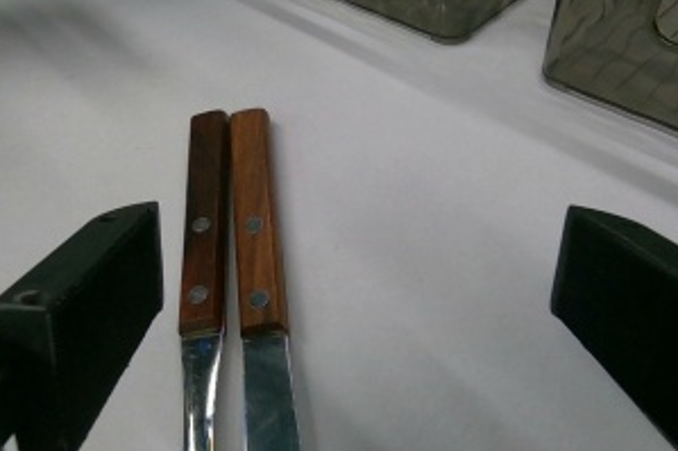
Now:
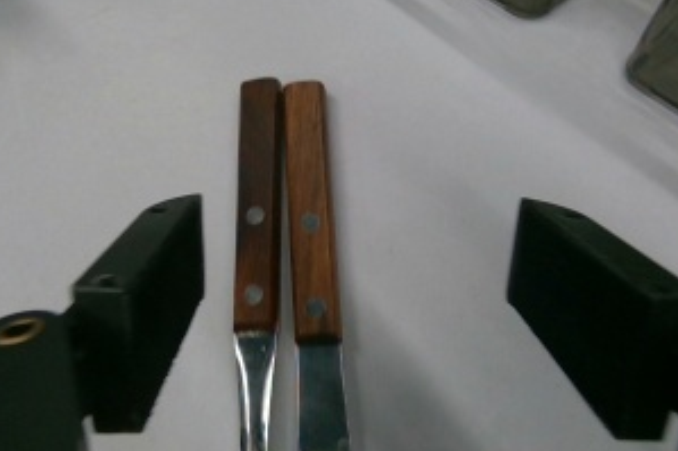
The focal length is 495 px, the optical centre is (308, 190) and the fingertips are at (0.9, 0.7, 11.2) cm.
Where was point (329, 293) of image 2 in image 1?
[273, 285]
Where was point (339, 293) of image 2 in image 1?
[284, 288]
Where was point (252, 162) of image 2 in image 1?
[199, 179]
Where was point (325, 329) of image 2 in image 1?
[269, 318]
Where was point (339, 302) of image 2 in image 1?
[284, 296]
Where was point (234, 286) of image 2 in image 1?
[180, 288]
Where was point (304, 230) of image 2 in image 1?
[248, 231]
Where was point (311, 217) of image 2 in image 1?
[254, 220]
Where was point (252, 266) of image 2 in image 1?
[198, 268]
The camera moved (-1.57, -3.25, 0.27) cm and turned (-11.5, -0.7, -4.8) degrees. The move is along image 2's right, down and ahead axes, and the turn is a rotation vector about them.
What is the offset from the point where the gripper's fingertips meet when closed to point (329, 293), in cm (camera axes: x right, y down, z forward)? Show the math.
In image 1: (273, 285)
Lens distortion: small
Corrected for the turn = (273, 285) rotated by (11.5, 0.7, 4.8) degrees = (276, 182)
Shift in y = 182 - 293 = -111 px
Pixels from centre = 182 - 190 = -8 px
Depth = (focal length * move down - pixels from centre * move ahead) / shift = (495 * (-3.25) - (-8) * 0.27) / (-111) = (-1608.75 - (-2.16)) / (-111) = -1606.59 / (-111) = 14.5 cm
Right of the camera = (x - centre x) * depth / focal length = (329 - 308) * 14.5 / 495 = 0.6 cm
Down from the camera = (y - centre y) * depth / focal length = (293 - 190) * 14.5 / 495 = 3.0 cm
From the fingertips = (right, down, depth) - fingertips = (0.6, 3.0, 14.5) - (0.9, 0.7, 11.2) = (-0.3, 2.3, 3.3) cm
Is that point where the fingertips would close? no
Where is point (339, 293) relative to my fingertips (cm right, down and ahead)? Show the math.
In image 1: (284, 288)
Lens distortion: small
Corrected for the turn = (284, 288) rotated by (11.5, 0.7, 4.8) degrees = (287, 185)
Shift in y = 185 - 293 = -108 px
Pixels from centre = 185 - 190 = -5 px
Depth = (focal length * move down - pixels from centre * move ahead) / shift = (495 * (-3.25) - (-5) * 0.27) / (-108) = (-1608.75 - (-1.35)) / (-108) = -1607.4 / (-108) = 14.9 cm
Right of the camera = (x - centre x) * depth / focal length = (339 - 308) * 14.9 / 495 = 0.9 cm
Down from the camera = (y - centre y) * depth / focal length = (293 - 190) * 14.9 / 495 = 3.1 cm
From the fingertips = (right, down, depth) - fingertips = (0.9, 3.1, 14.9) - (0.9, 0.7, 11.2) = (0.0, 2.4, 3.7) cm
Is that point where the fingertips would close? no
